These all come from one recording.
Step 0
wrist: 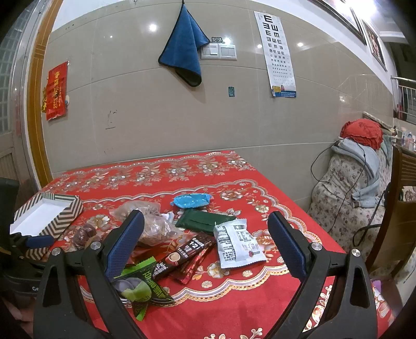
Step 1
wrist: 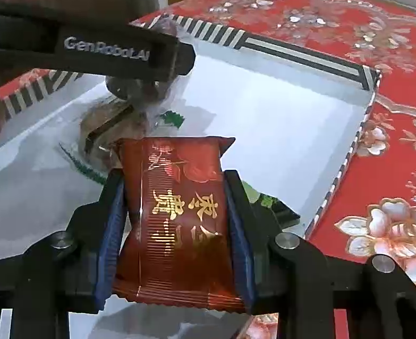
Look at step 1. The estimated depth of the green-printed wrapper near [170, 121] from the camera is 224 mm.
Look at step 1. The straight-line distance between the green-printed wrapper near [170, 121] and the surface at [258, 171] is 69 mm.
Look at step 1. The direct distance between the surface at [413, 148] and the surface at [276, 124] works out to 114 mm.
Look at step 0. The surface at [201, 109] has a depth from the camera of 664 mm.
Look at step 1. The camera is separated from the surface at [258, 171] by 209 mm.
